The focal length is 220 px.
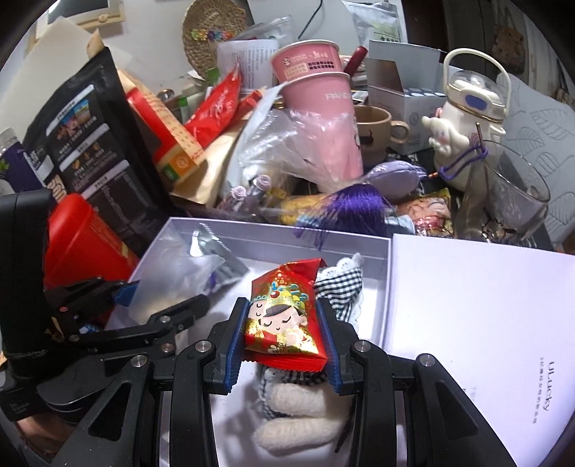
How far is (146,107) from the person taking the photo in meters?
0.156

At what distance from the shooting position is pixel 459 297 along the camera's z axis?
3.93 inches

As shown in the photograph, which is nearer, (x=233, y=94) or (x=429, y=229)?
(x=429, y=229)

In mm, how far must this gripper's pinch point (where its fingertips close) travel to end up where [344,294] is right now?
38

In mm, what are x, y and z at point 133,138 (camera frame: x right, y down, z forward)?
(-154, -110, 170)

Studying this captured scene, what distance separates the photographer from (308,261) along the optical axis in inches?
4.91

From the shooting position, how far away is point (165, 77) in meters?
0.373

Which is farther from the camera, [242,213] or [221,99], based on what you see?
[221,99]

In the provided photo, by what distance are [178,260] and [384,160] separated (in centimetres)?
30.5

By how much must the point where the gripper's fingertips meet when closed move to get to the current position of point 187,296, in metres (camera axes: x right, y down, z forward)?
(-0.073, 0.002, 0.022)

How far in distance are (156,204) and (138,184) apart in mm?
36

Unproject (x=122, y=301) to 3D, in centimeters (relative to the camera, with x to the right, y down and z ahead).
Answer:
(-12.9, 4.5, 14.0)

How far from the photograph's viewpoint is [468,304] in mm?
94

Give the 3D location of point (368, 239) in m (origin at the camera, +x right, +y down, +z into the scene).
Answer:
(0.062, -0.004, 0.151)

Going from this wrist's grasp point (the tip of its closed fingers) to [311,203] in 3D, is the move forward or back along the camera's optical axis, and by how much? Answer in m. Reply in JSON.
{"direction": "forward", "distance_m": 0.062}

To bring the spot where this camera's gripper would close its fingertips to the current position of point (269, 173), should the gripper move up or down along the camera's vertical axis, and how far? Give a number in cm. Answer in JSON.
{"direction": "up", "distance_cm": 9.3}

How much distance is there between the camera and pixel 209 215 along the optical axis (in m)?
0.227

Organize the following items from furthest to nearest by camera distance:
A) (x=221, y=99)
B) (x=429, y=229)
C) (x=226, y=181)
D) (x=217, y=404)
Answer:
(x=221, y=99) → (x=226, y=181) → (x=429, y=229) → (x=217, y=404)

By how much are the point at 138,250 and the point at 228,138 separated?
18.2 centimetres

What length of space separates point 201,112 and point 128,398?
37.2 cm

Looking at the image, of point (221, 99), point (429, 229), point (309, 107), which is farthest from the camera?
point (221, 99)

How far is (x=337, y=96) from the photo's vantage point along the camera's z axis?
186mm

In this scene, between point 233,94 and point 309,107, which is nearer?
point 309,107

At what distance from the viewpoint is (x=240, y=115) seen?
23.5cm

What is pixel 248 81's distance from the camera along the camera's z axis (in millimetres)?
266

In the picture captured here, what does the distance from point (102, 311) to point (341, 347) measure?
0.174m

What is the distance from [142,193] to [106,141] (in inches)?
3.01
